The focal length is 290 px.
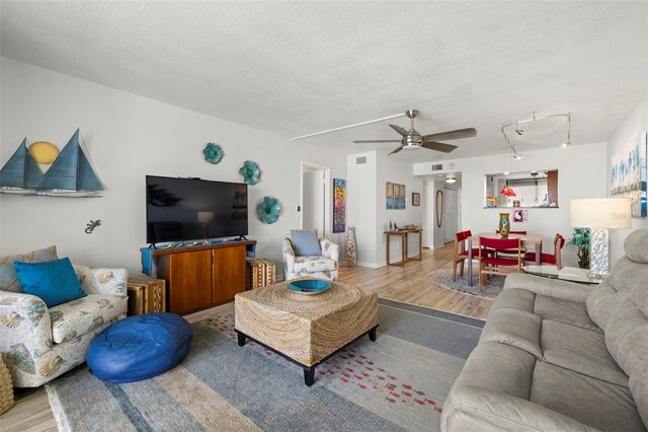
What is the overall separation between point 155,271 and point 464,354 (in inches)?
129

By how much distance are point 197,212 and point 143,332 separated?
1.70m

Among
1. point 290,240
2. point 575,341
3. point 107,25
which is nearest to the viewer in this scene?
point 575,341

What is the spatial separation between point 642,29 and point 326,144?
4.20 meters

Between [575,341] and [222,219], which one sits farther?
[222,219]

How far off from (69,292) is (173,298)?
100cm

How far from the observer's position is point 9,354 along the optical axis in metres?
1.89

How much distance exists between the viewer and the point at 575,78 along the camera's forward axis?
2740 millimetres

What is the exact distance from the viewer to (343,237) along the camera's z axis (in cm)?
638

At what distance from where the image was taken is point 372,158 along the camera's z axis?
607 cm

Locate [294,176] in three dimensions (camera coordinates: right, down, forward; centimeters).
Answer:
(-53, -70, 519)

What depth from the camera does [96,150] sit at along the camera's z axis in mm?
3023

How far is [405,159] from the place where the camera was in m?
6.92

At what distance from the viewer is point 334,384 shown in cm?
202

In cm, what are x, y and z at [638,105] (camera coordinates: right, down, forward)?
(362, -126, 335)

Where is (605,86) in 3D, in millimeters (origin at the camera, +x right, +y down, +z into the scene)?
(2843, -1302, 2934)

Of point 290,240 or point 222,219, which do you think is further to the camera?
point 290,240

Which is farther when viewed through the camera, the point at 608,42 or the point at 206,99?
the point at 206,99

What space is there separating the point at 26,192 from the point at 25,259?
2.14ft

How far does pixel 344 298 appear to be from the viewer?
97.3 inches

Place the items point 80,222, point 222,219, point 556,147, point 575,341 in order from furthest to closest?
point 556,147, point 222,219, point 80,222, point 575,341

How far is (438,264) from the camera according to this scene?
6.39 m

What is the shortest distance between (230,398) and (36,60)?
10.7ft
